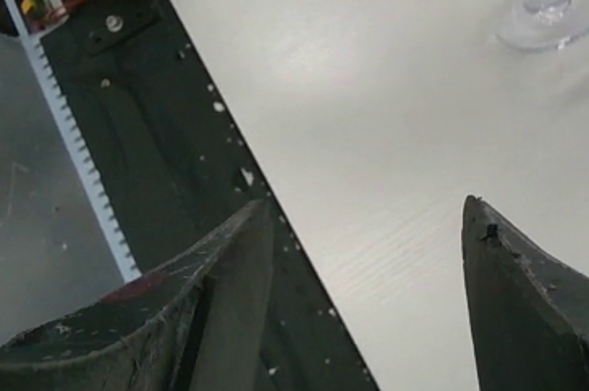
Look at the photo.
With respect to the gripper, is the black rail @ (173, 125) located on the left or on the right?
Answer:
left
How far is the black rail @ (173, 125) beyond where the jaws currently end, along the gripper axis in inches?
Answer:
9.7 inches
